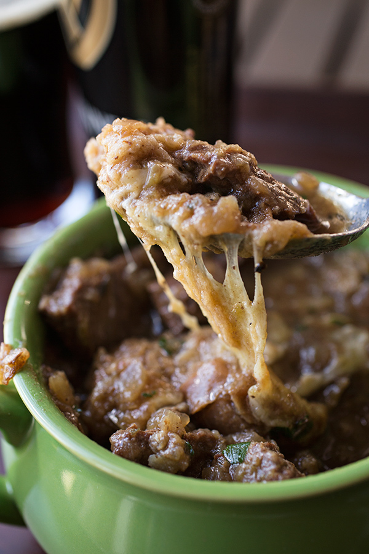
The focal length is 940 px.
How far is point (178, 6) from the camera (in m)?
0.34
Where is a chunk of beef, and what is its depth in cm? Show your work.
Position in the image: (97, 304)
Edges: (47, 320), (151, 278)
Apparent span = sqrt((151 - 47)^2 + (320 - 278)^2) = 112 px
Real span: about 3.6 cm
Distance = focal length * real span / apparent span = 940 * 3.6 / 112 = 30.2 cm
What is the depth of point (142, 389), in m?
0.27
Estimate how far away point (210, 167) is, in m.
0.24
